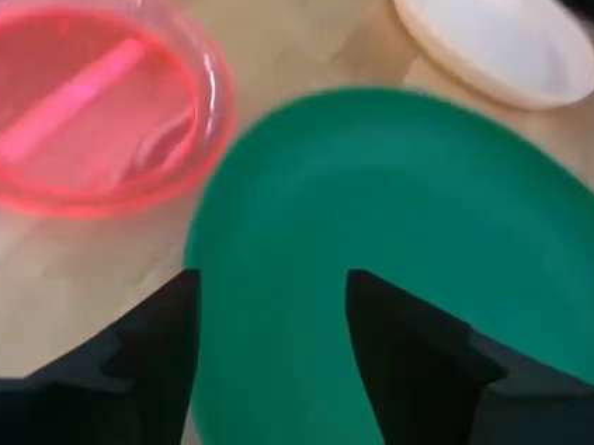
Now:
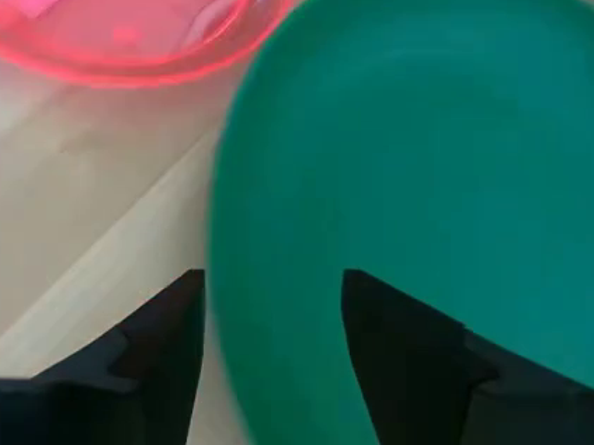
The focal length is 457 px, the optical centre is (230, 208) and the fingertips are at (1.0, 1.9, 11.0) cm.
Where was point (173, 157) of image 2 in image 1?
[140, 275]
